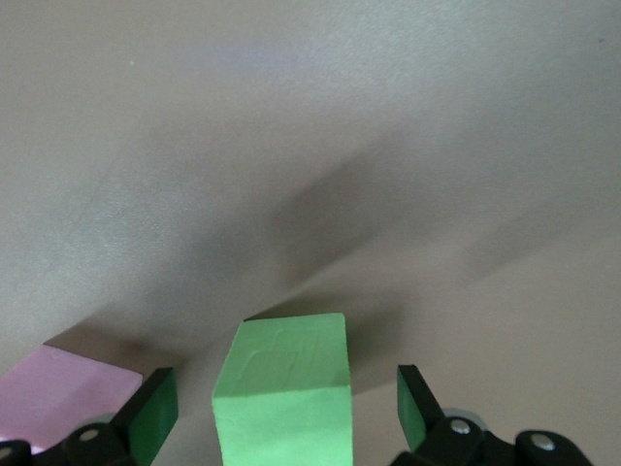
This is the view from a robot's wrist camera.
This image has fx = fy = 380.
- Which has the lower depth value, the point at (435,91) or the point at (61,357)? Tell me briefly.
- I'd say the point at (435,91).
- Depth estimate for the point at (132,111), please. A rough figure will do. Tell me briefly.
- I'd estimate 18 cm.
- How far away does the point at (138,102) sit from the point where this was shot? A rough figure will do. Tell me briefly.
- Maybe 18 cm.
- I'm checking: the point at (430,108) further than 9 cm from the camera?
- yep
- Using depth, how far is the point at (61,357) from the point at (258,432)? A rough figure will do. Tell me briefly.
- 14 cm or so.
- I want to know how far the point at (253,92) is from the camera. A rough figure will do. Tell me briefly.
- Estimated at 18 cm.
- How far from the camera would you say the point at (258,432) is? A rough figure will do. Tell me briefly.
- I'd estimate 16 cm.
